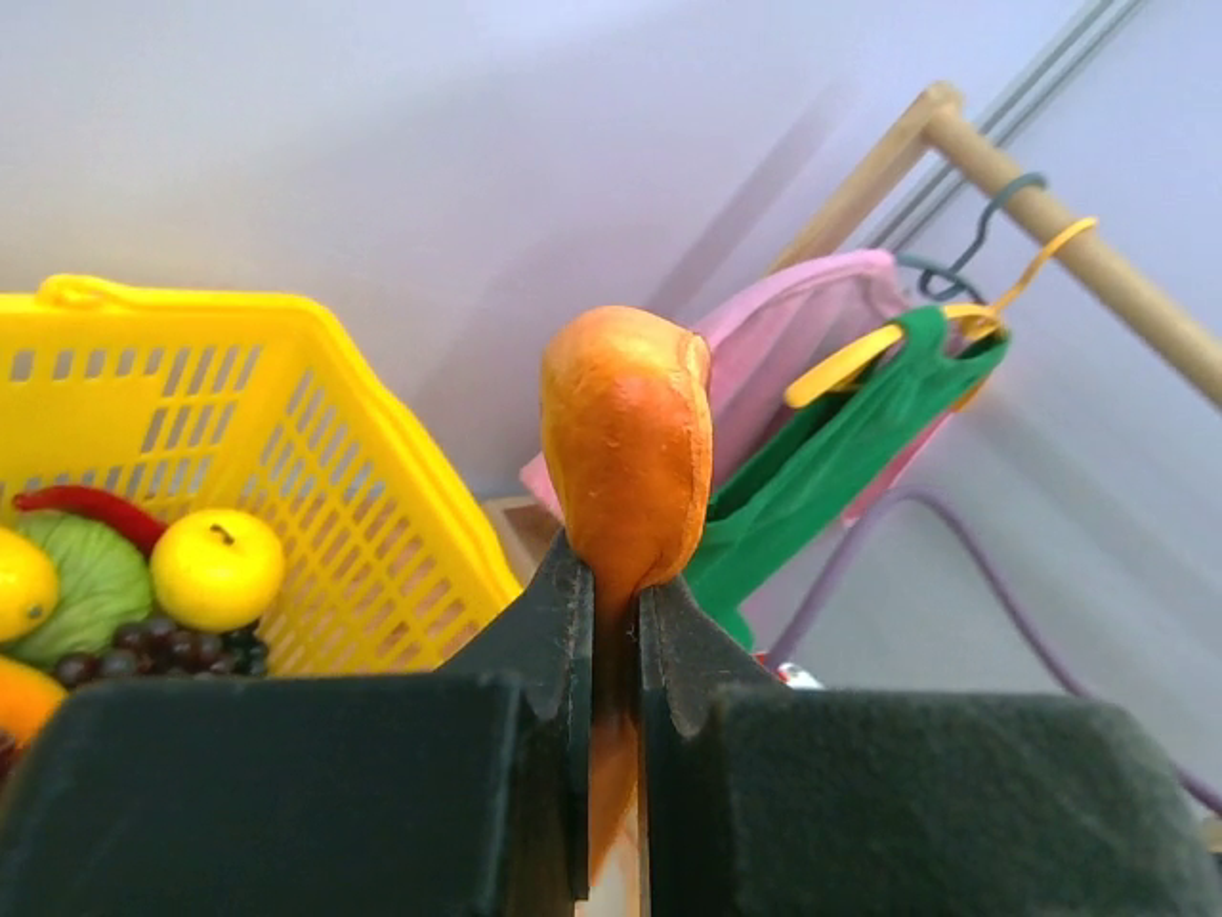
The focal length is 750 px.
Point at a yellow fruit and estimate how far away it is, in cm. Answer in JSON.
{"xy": [27, 572], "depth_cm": 38.7}
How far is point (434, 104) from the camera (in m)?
0.48
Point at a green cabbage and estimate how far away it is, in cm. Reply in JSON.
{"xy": [104, 572], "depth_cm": 44.2}
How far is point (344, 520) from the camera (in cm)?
49.4
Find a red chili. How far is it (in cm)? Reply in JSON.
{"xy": [96, 505], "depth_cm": 46.8}
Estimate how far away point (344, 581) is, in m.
0.50
